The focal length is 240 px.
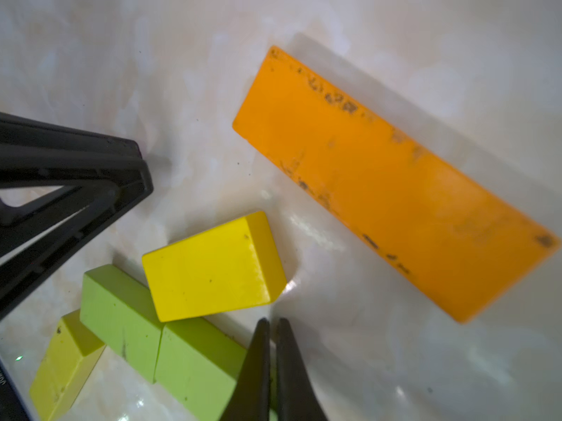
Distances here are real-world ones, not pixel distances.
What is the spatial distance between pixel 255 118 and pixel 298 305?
69 mm

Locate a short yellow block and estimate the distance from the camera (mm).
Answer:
(213, 266), 92 mm

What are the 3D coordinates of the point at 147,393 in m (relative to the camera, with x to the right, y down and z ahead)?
(-0.079, 0.101, 0.141)

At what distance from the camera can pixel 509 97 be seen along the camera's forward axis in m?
0.064

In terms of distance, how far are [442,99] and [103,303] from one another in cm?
17.1

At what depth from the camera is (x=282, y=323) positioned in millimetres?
90

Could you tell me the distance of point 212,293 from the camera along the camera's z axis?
9.4cm

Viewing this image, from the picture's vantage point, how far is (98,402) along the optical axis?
16.5 centimetres

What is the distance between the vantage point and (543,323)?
2.66 inches

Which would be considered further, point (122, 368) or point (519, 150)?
point (122, 368)

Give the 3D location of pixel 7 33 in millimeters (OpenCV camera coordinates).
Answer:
(-198, -120, 163)

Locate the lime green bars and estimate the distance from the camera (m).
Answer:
[122, 320], 0.119 m

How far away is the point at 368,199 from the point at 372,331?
4.8 cm

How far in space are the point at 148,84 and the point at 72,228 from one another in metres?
0.071

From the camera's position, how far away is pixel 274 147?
0.255 ft

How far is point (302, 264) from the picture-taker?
0.308ft

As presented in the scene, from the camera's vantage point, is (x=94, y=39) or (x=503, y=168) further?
(x=94, y=39)

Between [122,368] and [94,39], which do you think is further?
[122,368]

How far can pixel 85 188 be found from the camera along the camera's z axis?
9.6 centimetres

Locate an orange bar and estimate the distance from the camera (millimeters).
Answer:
(396, 182), 65 millimeters
